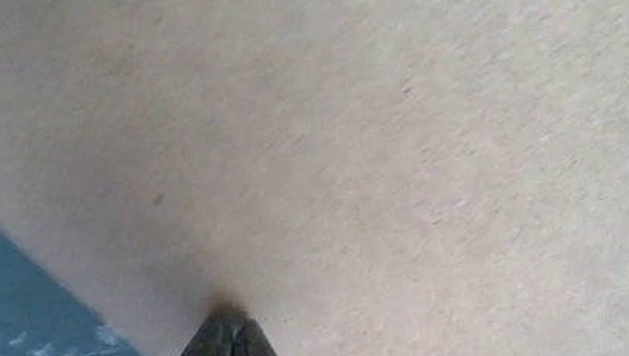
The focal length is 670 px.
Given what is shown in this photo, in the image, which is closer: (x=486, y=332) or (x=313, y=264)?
(x=313, y=264)

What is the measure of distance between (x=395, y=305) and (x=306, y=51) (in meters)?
0.073

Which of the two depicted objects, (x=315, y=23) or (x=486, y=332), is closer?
(x=315, y=23)

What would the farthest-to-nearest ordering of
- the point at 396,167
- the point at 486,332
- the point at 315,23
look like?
the point at 486,332 → the point at 396,167 → the point at 315,23

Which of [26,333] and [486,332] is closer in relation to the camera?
[26,333]

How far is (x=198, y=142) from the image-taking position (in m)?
0.114

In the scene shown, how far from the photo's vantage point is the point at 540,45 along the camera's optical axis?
0.123 m

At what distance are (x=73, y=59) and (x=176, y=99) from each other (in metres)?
0.017

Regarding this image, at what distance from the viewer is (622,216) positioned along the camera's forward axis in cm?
16.1

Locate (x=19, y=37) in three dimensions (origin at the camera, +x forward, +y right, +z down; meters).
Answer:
(0.094, -0.043, -0.020)

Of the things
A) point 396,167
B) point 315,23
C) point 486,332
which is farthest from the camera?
point 486,332

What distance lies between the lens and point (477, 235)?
150 millimetres

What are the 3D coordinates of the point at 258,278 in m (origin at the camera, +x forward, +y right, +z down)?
(0.140, -0.012, 0.021)

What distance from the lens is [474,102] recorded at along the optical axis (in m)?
0.127

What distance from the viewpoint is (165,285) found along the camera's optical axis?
13.4cm

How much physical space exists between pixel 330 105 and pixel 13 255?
0.211 feet

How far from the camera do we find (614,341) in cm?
19.9

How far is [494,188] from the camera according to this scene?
0.468ft

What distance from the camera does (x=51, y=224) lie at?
117 millimetres

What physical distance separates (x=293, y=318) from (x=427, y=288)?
0.106 ft

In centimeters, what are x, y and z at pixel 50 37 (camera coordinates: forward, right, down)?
(9.6, -3.9, -2.0)

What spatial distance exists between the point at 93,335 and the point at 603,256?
123mm
